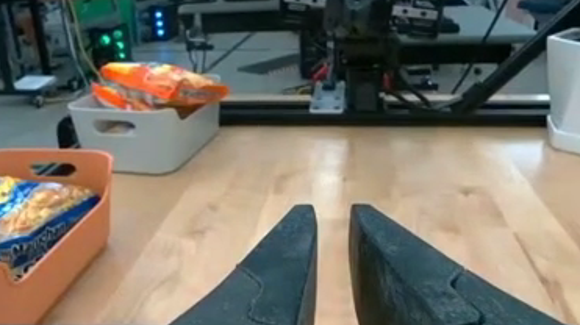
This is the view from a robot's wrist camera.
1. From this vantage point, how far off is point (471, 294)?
About 6.7 cm
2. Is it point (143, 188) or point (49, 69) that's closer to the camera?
Point (143, 188)
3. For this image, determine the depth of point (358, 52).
About 71.7 cm
